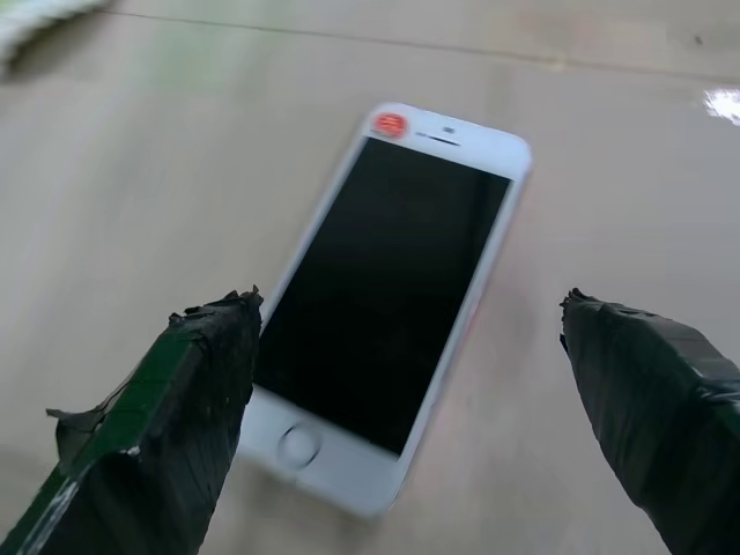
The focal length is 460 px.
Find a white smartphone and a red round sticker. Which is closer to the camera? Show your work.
White smartphone: at (322, 398), depth ~ 12.6 cm
Red round sticker: at (389, 124), depth ~ 16.1 cm
Comparison: 12.6 < 16.1
Answer: white smartphone
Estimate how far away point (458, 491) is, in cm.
11.4
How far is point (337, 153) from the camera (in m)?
0.160
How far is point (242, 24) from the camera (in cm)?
19.6
